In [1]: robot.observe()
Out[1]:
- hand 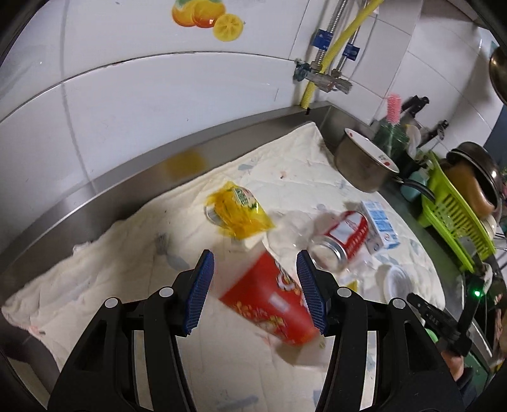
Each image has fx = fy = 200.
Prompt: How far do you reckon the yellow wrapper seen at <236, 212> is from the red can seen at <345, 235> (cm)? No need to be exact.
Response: approximately 15 centimetres

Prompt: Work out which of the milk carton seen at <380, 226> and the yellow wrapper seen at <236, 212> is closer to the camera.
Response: the yellow wrapper

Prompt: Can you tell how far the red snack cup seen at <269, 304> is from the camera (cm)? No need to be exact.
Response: approximately 17 centimetres

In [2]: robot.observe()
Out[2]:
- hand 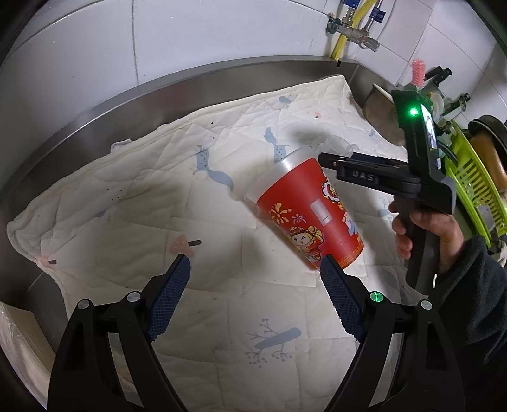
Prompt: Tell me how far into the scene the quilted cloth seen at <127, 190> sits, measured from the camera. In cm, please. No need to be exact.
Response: approximately 18 centimetres

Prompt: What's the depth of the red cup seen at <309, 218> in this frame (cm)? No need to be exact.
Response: approximately 17 centimetres

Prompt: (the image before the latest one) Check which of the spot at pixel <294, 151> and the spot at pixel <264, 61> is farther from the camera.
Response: the spot at pixel <294, 151>

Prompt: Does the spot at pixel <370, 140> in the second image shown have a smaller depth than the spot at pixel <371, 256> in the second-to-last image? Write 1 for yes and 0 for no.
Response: 0

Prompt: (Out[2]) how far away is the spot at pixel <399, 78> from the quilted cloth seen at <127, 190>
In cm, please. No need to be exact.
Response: approximately 74 centimetres

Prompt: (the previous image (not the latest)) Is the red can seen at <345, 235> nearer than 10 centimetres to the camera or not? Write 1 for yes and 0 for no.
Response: 0

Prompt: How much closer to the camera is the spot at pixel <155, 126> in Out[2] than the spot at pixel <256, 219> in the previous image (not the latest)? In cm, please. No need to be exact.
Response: 8 centimetres

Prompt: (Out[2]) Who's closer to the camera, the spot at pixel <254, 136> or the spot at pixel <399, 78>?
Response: the spot at pixel <254, 136>

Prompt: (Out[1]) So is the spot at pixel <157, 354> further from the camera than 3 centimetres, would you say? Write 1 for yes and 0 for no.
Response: 1

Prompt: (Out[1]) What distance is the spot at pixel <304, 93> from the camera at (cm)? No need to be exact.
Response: approximately 40 centimetres

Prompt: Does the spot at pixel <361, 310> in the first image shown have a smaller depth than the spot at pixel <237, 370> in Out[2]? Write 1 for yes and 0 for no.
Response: 1

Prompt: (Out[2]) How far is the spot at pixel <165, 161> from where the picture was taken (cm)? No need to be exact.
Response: approximately 20 centimetres

